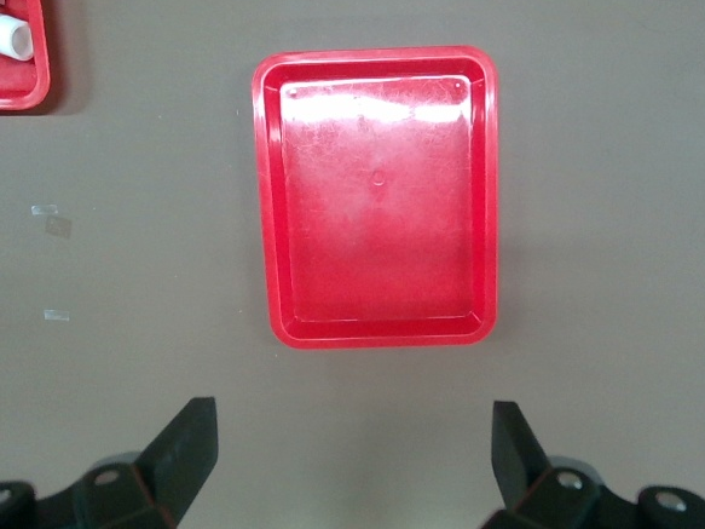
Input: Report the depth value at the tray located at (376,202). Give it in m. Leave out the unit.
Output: 0.550
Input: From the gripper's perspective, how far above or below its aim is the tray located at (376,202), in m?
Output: 0.058 up
